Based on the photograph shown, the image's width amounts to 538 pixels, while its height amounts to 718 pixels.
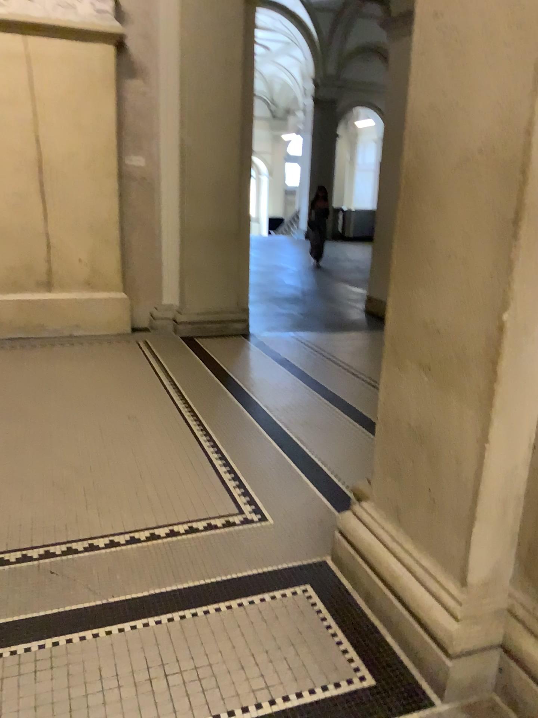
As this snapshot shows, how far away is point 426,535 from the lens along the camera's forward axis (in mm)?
1866

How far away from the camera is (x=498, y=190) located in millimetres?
1491

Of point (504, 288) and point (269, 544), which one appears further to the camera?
point (269, 544)

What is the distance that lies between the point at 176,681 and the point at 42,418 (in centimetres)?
224

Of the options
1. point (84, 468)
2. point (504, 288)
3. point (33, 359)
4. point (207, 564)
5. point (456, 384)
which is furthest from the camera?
point (33, 359)

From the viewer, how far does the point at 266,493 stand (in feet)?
9.20

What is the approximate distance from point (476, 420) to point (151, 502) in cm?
160

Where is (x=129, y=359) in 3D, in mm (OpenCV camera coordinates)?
(-1138, 17, 4812)

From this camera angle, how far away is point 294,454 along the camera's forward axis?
3.22 metres

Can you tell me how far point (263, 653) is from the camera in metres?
1.82

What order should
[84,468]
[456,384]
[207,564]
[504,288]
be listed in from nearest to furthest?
[504,288] < [456,384] < [207,564] < [84,468]

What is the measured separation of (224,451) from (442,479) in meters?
1.64

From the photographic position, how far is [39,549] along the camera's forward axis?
230 centimetres

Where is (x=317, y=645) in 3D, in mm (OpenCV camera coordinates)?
(145, 897, 1862)

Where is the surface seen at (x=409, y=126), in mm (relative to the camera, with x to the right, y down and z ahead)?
(421, -699, 1812)

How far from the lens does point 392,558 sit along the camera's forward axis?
6.44 feet

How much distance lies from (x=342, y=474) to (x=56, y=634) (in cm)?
154

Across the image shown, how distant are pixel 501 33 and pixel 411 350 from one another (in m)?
0.89

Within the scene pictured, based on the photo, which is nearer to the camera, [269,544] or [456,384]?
[456,384]

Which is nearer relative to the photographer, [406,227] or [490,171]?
[490,171]

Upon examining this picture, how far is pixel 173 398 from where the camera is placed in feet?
13.1

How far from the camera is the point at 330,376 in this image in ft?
14.8

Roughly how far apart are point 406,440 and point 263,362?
2998 millimetres
